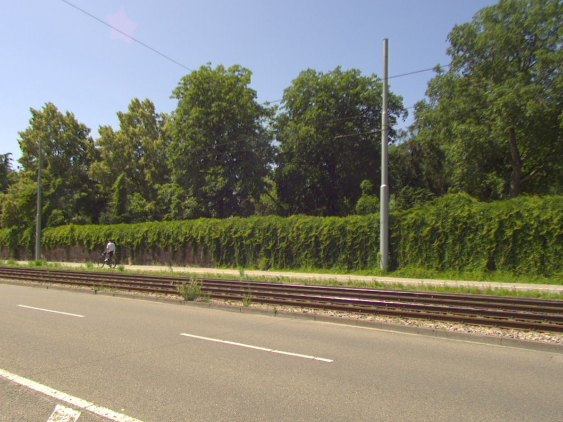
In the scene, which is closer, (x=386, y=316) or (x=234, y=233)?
(x=386, y=316)

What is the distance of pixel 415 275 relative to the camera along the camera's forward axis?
801 inches

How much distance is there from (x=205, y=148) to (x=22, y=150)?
23.3 metres

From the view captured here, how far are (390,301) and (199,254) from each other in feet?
56.5

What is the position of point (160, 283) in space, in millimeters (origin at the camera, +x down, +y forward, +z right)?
(2984, 19509, -5170)

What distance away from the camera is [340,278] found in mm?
20937

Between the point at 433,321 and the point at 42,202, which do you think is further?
the point at 42,202

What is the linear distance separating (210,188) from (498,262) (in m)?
18.0

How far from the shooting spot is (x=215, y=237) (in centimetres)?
2758

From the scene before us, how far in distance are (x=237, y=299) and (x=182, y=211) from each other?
63.7 feet

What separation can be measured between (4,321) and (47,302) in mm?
3577

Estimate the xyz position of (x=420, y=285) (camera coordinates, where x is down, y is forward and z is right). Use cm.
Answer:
(264, 1750, 493)

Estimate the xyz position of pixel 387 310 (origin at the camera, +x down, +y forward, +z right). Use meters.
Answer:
(2.45, 12.15, 2.63)

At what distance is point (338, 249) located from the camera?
23286 mm

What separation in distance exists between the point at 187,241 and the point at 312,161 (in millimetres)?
9681

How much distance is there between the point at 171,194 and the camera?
32.6 metres

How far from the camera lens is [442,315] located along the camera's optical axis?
10478 millimetres

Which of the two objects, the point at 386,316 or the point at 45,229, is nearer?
the point at 386,316

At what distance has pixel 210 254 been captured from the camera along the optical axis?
2820cm

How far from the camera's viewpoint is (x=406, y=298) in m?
13.6

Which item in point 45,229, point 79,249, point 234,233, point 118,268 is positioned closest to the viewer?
point 234,233

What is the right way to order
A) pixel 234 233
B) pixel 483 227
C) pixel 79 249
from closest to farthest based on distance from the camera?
pixel 483 227
pixel 234 233
pixel 79 249

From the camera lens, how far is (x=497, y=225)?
19.4 m
